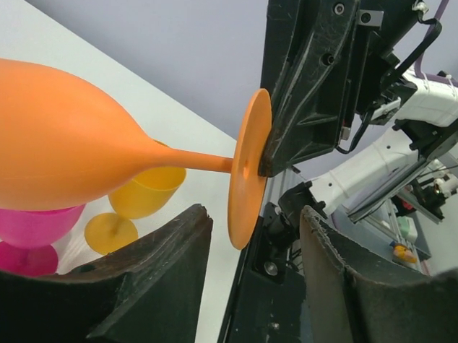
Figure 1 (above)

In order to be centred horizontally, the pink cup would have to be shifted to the right.
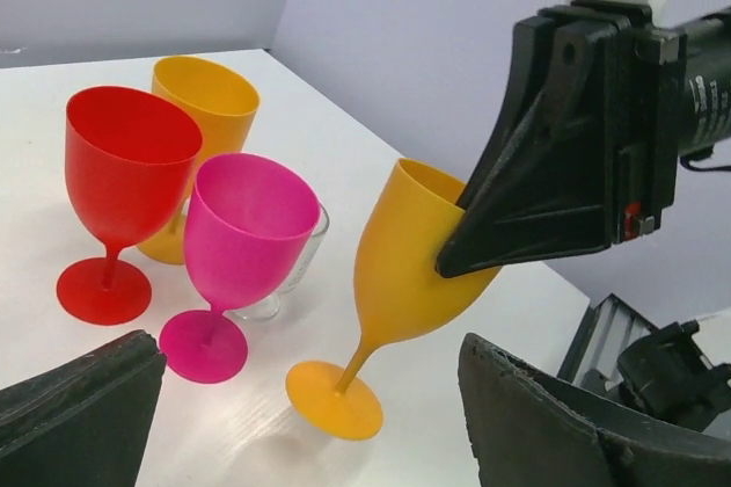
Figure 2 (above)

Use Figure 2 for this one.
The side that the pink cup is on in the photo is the left.
